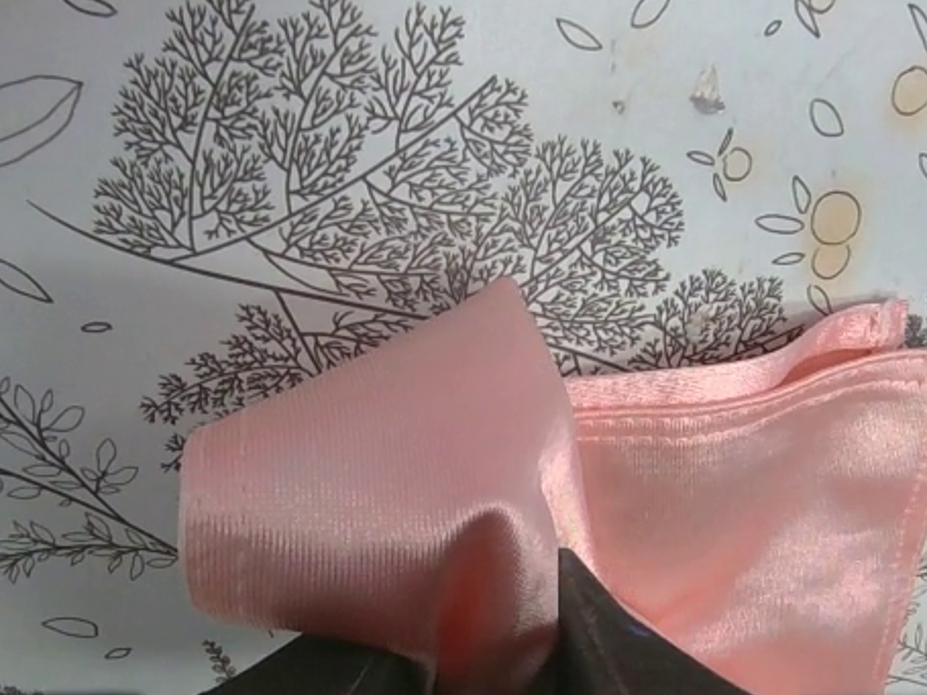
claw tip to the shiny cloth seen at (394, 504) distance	4.8 centimeters.
